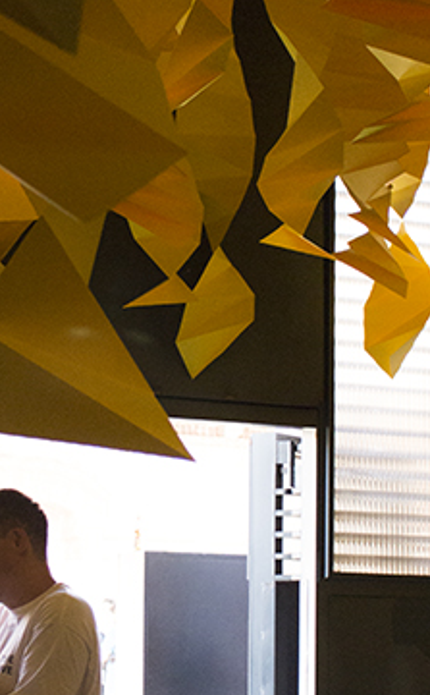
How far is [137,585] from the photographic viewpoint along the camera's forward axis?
23.1 feet

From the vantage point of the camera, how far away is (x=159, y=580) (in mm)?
6999

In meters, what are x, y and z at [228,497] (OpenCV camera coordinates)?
(0.08, 0.88, 7.60)

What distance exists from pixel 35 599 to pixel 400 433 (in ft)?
4.62

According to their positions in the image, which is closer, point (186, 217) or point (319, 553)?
point (186, 217)

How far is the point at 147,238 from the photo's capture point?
295 millimetres

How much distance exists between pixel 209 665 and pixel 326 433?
3.65 metres

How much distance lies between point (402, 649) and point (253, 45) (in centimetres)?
169

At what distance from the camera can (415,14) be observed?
11.1 inches

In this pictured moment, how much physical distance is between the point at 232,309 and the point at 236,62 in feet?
0.20

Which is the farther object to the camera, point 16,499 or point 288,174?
point 16,499

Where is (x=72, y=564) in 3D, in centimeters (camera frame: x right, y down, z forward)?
(-82, 124, 735)

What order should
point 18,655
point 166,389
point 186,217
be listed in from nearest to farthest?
1. point 186,217
2. point 18,655
3. point 166,389

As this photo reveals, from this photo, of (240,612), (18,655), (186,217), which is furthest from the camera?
(240,612)

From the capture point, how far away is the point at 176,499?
7.46 metres

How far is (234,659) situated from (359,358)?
3715 mm

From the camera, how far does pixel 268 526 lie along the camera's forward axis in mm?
3758

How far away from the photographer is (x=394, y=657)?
358 cm

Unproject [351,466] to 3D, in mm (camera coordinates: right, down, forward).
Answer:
(384, 335, 3671)

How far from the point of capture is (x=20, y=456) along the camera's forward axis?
7276 millimetres

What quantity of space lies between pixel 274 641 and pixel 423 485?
62cm

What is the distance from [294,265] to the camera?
144 inches
